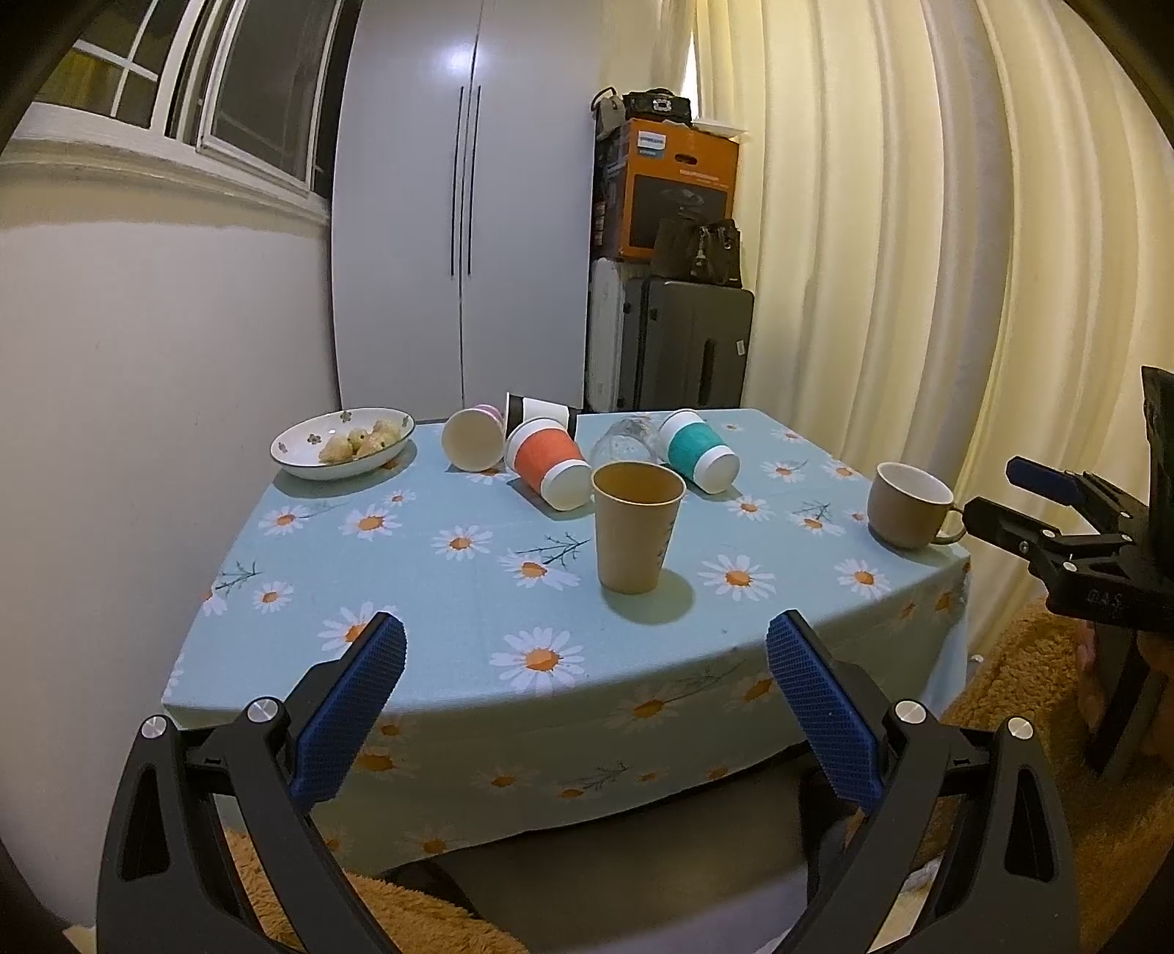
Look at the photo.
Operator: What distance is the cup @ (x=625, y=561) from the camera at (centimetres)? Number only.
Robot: 33.6
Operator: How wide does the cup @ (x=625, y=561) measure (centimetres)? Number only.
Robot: 5.7
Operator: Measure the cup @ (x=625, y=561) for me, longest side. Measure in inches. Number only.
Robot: 4.1
